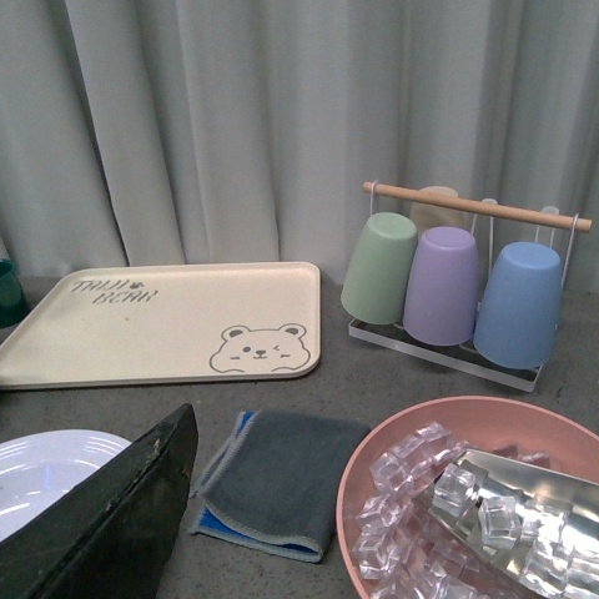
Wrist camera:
Tell me how far into the scene the ice bowl near (499, 408) sits, measured from the camera.
Answer: 37.7 centimeters
How far forward, along the gripper's axis, is the cloth near (282, 481) from the tips of the jaws?
Answer: 21.2 centimeters
What lateral offset do the fingertips have to make up to be aligned with the cloth near (282, 481)?
Answer: 6.6 centimeters to the left
What side-to-side motion aligns the claw with the ice bowl near (499, 408)?
Answer: 10.5 centimeters to the right
